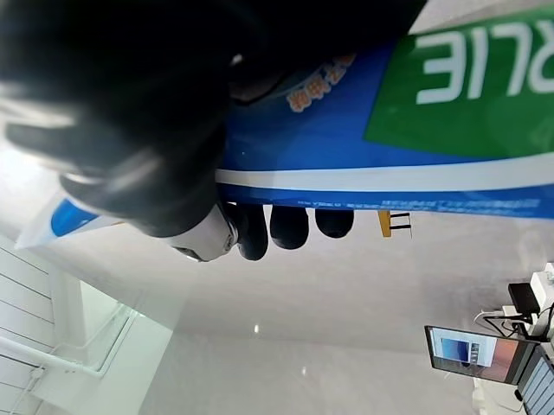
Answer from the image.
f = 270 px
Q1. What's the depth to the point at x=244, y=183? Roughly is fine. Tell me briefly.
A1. The camera is 93 millimetres from the point at x=244, y=183.

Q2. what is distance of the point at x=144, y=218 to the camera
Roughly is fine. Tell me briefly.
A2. The depth is 78 millimetres.

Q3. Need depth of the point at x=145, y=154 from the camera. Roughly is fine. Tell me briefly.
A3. Approximately 63 millimetres.

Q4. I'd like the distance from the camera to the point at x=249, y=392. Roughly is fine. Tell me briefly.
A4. I'd estimate 1423 millimetres.

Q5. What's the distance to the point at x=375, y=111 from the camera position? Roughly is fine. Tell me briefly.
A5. Close to 70 millimetres.

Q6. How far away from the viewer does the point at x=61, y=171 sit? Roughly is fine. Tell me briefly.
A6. Estimated at 64 millimetres.

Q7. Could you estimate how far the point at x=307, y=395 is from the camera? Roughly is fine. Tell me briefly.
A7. Estimated at 1311 millimetres.

